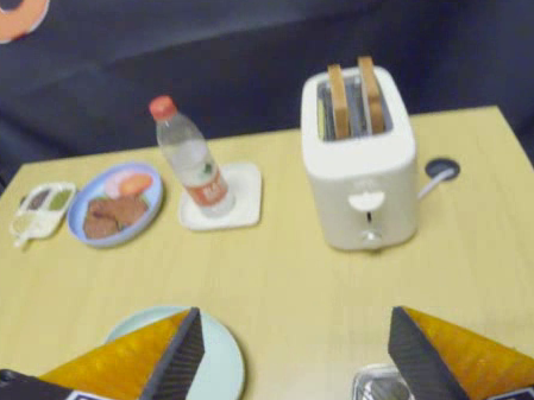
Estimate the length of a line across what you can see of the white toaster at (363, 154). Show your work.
True size ≈ 11.7 cm
Edge pixels: (307, 170), (416, 141)
Size in pixels = √((416 - 307)² + (170 - 141)²) = 113 px
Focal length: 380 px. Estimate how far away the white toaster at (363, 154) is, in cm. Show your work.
Distance = focal length × true size / size in pixels = 380 × 11.7 / 113 = 39.3 cm
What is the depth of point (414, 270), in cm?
43.8
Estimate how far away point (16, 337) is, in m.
0.42
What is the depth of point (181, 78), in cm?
77.9
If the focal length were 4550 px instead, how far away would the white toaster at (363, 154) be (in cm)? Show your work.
Distance = focal length × true size / size in pixels = 4550 × 11.7 / 113 = 471.1 cm
